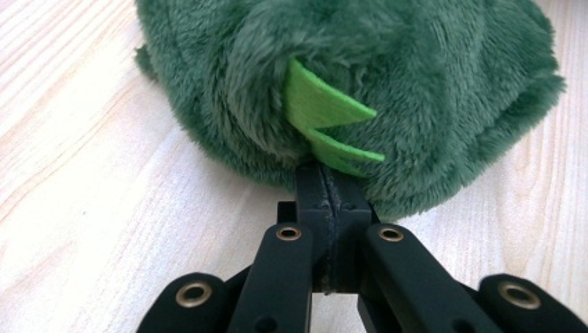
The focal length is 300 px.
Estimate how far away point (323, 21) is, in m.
0.081
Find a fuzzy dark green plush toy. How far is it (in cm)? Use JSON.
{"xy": [397, 88], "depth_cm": 9.0}
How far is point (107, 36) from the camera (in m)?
0.152
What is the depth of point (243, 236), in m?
0.120
